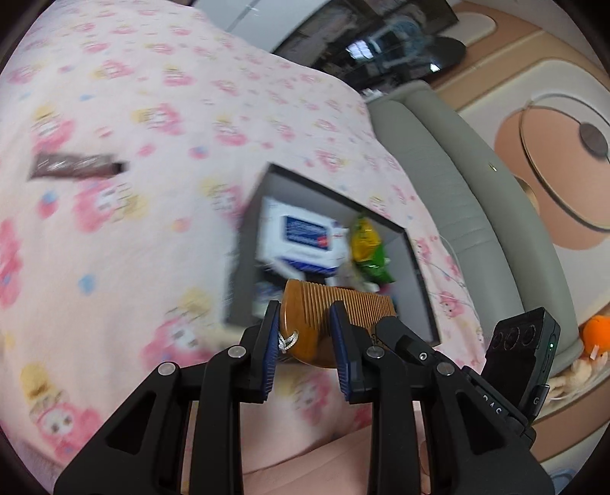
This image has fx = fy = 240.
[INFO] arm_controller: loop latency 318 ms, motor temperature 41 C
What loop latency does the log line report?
318 ms
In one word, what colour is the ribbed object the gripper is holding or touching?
Brown
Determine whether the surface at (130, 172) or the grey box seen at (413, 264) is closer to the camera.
The surface at (130, 172).
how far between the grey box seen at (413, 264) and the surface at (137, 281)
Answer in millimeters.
423 mm.
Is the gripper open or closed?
The gripper is partly open, with a gap between its fingers.
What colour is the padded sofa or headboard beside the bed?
Grey-green
